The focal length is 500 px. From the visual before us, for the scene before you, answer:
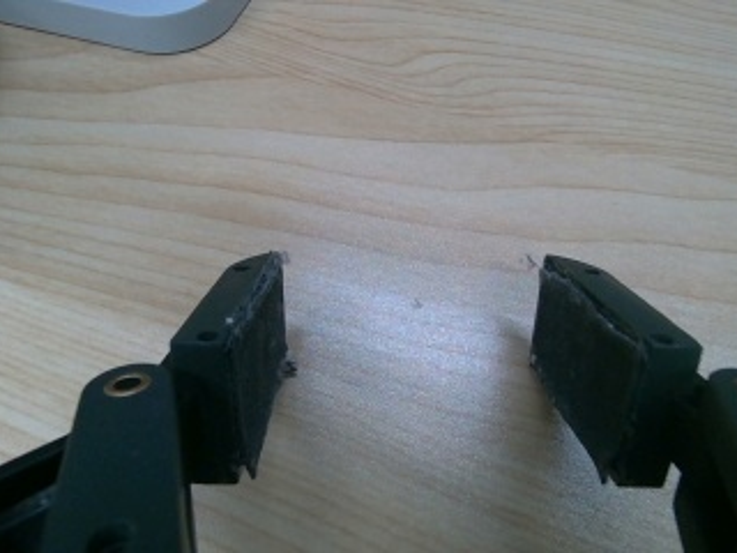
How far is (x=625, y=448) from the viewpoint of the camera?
0.07 meters

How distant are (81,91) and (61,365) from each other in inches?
3.42

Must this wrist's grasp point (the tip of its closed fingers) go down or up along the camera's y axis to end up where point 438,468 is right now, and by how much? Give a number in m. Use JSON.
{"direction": "down", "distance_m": 0.031}

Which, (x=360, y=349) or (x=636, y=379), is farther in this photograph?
(x=360, y=349)

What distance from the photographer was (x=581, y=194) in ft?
0.43

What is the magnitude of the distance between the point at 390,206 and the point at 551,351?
0.06 m

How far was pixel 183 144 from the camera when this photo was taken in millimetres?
138

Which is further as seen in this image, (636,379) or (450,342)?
(450,342)

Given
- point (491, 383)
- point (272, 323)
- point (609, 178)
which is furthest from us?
point (609, 178)

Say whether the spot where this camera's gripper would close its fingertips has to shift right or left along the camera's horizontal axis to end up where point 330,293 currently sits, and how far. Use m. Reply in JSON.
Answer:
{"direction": "left", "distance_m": 0.018}

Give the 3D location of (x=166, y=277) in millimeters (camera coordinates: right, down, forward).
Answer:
(-47, 0, 117)

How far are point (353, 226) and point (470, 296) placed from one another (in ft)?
0.11

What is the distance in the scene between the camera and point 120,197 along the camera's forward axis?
0.13m

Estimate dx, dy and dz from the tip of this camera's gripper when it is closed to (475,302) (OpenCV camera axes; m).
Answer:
(0.015, 0.000, 0.002)

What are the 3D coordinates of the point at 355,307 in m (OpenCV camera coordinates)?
(-0.003, 0.007, 0.114)

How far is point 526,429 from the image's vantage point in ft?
0.33

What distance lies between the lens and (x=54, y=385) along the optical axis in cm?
10.4

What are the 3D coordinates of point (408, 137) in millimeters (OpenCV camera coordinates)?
(11, -39, 140)

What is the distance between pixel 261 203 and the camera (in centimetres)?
12.8

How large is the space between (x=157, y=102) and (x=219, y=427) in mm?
113

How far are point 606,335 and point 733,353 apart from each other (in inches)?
2.40

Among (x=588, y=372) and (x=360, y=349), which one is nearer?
(x=588, y=372)

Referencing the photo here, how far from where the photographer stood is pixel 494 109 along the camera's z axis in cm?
14.5

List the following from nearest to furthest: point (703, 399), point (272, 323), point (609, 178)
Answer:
point (703, 399)
point (272, 323)
point (609, 178)

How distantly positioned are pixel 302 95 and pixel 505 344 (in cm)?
9.2

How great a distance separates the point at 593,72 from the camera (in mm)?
154

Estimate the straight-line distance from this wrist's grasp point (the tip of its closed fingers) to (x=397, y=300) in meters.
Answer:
0.004
